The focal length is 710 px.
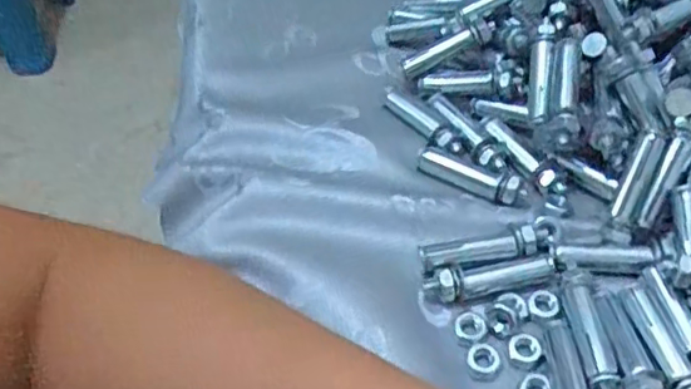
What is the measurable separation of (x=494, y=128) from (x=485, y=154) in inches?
1.09

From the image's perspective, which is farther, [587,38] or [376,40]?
[376,40]

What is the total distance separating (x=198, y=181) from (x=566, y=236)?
0.173 metres

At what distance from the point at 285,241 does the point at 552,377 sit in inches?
4.86

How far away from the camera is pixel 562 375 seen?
0.890 feet

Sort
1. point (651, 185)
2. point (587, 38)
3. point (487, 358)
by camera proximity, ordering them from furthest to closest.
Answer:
point (587, 38)
point (651, 185)
point (487, 358)

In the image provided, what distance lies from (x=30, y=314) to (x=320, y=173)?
0.144m

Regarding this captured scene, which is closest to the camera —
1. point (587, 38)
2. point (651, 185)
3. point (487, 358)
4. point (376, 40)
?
point (487, 358)

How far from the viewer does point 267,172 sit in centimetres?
33.9

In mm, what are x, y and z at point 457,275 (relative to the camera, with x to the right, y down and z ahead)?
(46, 34, 295)

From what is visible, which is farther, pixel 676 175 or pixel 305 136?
pixel 305 136

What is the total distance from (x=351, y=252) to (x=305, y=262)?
2.1cm

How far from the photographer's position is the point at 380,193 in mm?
331

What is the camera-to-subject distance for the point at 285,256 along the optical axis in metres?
0.311

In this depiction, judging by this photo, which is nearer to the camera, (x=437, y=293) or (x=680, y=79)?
(x=437, y=293)

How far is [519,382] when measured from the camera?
0.898ft

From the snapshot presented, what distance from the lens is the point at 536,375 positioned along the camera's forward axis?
27.1cm

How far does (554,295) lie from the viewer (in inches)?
11.62

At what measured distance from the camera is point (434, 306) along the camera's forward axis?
29.8cm

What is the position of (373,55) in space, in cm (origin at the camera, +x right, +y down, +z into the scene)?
(1.6, -7.9, 40.6)

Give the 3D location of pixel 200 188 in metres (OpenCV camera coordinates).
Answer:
(-0.071, -0.003, 0.344)

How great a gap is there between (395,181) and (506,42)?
0.313ft

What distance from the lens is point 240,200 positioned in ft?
1.076
